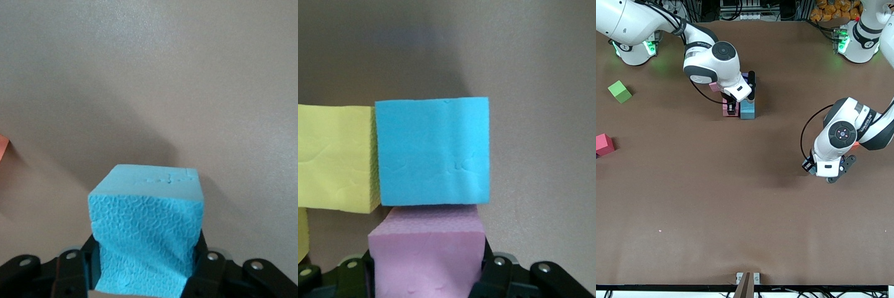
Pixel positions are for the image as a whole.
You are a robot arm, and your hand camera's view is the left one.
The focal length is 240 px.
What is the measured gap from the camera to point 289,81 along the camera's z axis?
0.18 meters

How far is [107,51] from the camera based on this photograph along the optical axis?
0.646ft

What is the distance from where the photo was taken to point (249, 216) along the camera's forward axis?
20.8cm

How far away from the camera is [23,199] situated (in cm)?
23.8

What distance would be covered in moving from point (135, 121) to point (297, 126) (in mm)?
132

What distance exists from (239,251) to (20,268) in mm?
183

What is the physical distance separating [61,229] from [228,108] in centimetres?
19.2

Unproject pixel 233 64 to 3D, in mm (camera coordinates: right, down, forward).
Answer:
(66, -66, 184)

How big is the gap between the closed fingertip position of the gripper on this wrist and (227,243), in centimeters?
9.2

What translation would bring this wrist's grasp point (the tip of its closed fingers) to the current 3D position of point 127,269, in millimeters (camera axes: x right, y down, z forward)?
(-12, 0, -37)

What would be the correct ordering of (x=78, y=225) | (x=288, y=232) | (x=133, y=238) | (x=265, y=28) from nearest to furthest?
(x=133, y=238), (x=265, y=28), (x=288, y=232), (x=78, y=225)

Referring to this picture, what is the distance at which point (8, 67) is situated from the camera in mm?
213

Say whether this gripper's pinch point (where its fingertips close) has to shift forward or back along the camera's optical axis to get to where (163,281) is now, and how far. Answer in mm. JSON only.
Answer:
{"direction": "back", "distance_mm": 38}

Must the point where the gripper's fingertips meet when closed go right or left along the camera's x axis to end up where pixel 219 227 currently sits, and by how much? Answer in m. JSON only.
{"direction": "right", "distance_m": 0.064}

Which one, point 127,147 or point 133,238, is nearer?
point 133,238

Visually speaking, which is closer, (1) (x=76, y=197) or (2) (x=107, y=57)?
(2) (x=107, y=57)

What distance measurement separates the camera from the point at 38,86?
0.21 metres

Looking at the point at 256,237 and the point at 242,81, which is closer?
the point at 242,81

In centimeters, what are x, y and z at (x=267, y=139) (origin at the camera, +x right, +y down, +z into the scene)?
(9.8, -0.8, 19.1)

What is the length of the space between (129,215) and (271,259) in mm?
169

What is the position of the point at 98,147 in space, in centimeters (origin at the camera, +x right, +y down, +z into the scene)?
(-4.4, -0.1, 21.5)

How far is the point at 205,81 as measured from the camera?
0.622 feet

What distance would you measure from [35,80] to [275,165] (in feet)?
0.71

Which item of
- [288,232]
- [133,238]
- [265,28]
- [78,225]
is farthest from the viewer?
[78,225]

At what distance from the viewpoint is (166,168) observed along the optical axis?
0.17m

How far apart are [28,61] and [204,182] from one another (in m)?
0.18

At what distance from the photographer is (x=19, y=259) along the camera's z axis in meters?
0.11
